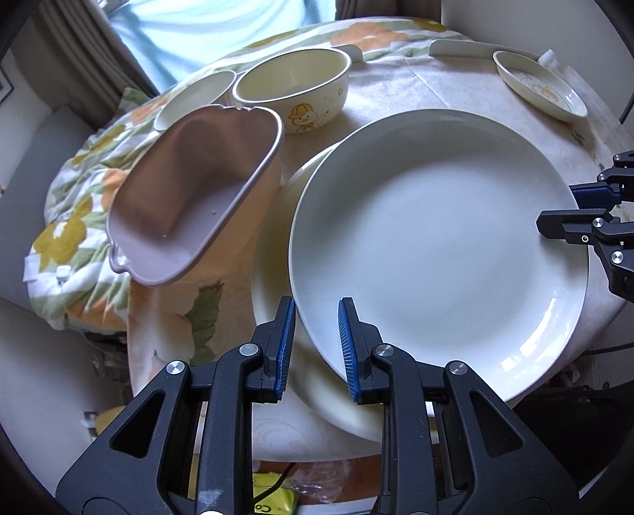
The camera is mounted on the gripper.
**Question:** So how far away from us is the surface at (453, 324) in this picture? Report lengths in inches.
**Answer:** 4.5 inches

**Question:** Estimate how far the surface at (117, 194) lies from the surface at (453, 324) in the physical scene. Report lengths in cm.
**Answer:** 27.1 centimetres

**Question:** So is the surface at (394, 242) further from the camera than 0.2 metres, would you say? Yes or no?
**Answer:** No

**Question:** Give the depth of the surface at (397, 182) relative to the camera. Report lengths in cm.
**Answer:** 15.1 centimetres

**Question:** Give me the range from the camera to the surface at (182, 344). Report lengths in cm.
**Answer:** 15.6 centimetres

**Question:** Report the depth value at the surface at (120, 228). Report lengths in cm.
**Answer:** 15.6 centimetres

